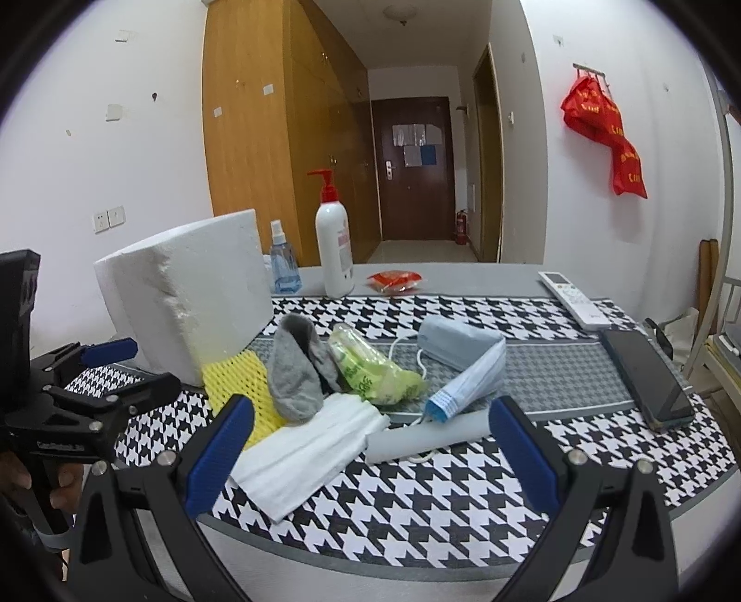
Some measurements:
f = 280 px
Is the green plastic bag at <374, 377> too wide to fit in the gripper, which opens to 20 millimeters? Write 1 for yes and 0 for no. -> 1
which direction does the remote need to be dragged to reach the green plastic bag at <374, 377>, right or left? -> left
